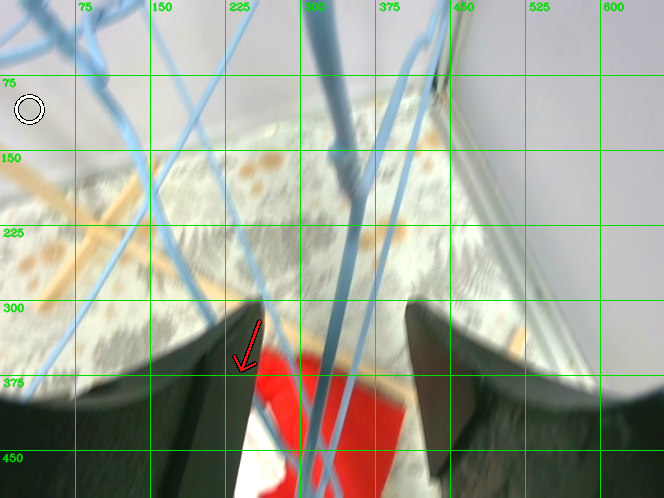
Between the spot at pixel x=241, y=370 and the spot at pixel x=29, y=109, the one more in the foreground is the spot at pixel x=241, y=370.
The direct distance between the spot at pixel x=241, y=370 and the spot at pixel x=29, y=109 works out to 65.8 cm.
